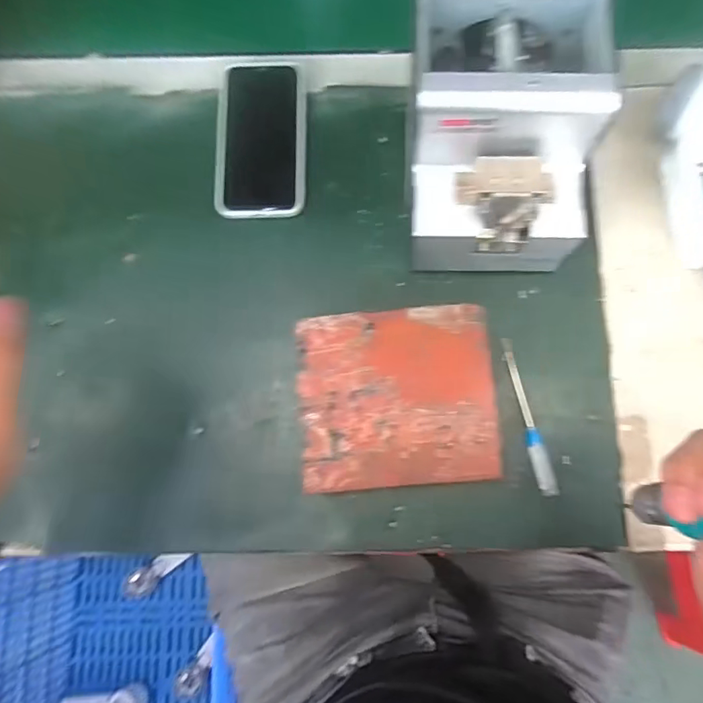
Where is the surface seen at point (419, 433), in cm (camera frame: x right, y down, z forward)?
(5.1, 6.0, 36.5)

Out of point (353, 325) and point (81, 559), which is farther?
point (81, 559)

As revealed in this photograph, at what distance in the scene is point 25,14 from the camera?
0.569m

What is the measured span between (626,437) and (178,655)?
3.470ft

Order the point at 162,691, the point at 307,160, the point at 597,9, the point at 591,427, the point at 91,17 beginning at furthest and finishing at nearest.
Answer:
the point at 162,691, the point at 91,17, the point at 307,160, the point at 591,427, the point at 597,9

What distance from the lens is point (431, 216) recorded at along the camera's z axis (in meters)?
0.354

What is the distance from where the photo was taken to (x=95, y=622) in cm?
111.4

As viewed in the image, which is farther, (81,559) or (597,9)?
(81,559)

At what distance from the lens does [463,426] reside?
0.363m

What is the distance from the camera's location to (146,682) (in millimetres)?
1077

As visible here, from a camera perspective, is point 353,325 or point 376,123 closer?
point 353,325

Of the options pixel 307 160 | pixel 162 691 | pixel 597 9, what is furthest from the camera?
pixel 162 691

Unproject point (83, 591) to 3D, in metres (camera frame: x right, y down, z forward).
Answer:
(-0.560, 0.506, 1.130)

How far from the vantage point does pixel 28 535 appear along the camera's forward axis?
430mm

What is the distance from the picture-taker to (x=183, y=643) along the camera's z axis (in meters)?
1.088

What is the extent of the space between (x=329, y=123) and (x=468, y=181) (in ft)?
0.551

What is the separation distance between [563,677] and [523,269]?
38.4 centimetres

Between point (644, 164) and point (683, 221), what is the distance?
6.5 cm

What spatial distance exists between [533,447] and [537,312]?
111 mm

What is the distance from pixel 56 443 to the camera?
1.437 ft

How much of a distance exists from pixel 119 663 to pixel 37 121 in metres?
1.064

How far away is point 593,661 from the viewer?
47.1 cm

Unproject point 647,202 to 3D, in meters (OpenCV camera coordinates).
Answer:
(0.263, -0.132, 0.421)
